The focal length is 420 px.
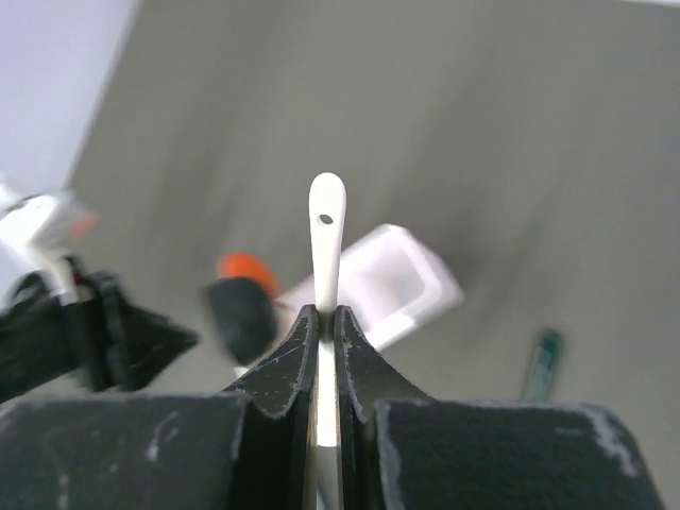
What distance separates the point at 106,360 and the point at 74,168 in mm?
415

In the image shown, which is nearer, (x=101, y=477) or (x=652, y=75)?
(x=101, y=477)

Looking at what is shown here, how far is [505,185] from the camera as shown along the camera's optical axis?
0.328 metres

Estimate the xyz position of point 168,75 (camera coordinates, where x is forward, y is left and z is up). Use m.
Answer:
(0.530, 0.220, 0.234)

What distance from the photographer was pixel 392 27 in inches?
15.39

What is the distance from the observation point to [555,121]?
317 millimetres

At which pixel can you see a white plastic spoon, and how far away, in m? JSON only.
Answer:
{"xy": [326, 239], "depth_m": 0.124}

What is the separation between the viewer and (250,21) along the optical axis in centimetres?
47.6

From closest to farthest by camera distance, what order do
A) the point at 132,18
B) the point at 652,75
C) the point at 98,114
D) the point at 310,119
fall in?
the point at 652,75 < the point at 310,119 < the point at 98,114 < the point at 132,18

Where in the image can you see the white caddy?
(391, 278)

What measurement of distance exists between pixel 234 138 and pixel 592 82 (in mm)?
345

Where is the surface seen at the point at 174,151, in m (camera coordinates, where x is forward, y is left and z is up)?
(0.506, 0.202, 0.131)

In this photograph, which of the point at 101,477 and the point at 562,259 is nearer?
the point at 101,477

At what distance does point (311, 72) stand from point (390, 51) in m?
0.086

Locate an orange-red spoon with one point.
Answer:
(241, 265)

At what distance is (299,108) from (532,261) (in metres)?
0.271

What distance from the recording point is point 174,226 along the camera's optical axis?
0.489 metres

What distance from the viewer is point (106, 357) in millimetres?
306

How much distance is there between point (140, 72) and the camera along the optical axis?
0.556 meters

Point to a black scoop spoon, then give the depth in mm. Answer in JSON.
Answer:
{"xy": [238, 315], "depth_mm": 201}

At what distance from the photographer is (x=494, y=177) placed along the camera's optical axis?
1.091ft
